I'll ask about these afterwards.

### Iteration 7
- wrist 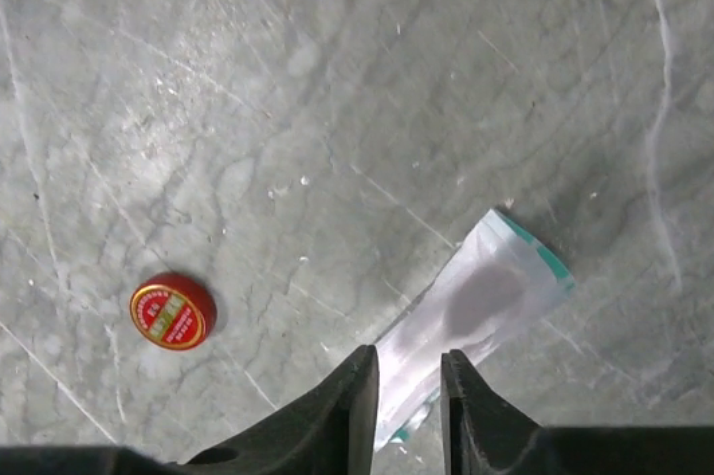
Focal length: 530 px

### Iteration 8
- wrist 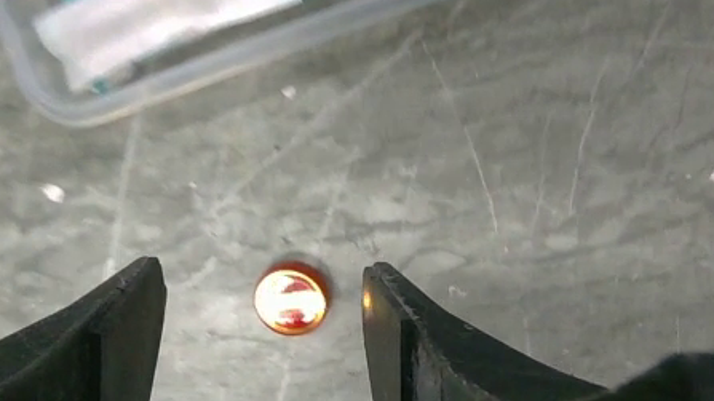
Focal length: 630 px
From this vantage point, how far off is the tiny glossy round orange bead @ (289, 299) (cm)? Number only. 21.7

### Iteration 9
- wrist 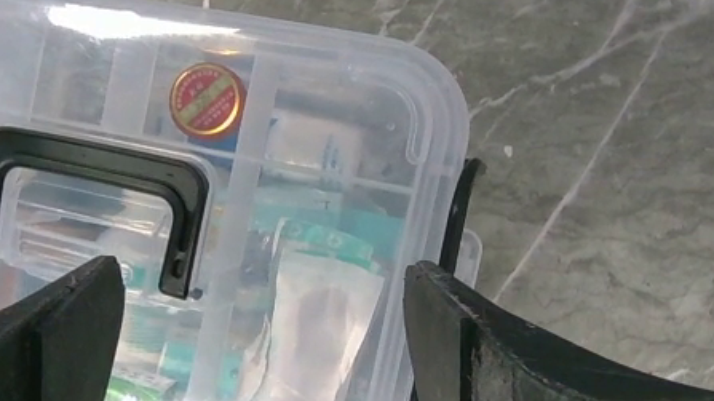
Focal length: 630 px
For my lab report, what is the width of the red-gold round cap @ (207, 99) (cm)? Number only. 2.3
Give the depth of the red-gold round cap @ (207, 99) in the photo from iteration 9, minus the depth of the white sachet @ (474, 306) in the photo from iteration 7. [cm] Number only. 3.0
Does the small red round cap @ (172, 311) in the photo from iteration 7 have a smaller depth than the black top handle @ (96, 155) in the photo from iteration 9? yes
